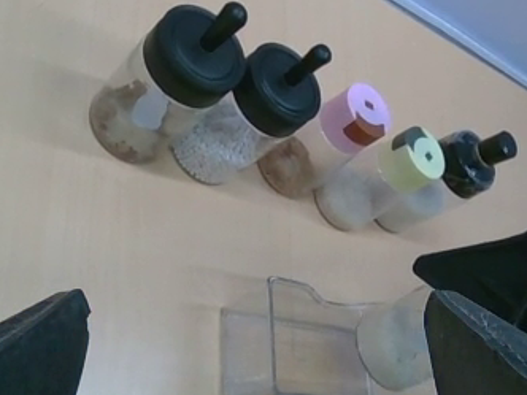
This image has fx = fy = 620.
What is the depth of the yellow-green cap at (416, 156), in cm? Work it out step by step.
True size ≈ 5.5 cm
Edges: (382, 174), (439, 145)
Apparent size = √((439 - 382)² + (174 - 145)²) = 64 px
Distance = focal length · true size / apparent size = 620 · 5.5 / 64 = 53.3 cm
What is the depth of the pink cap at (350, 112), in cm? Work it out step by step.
True size ≈ 4.4 cm
Edges: (338, 94), (371, 142)
Apparent size = √((371 - 338)² + (142 - 94)²) = 58 px
Distance = focal length · true size / apparent size = 620 · 4.4 / 58 = 47.0 cm
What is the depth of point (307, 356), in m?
0.50
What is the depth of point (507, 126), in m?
0.85
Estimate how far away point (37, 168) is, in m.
0.41
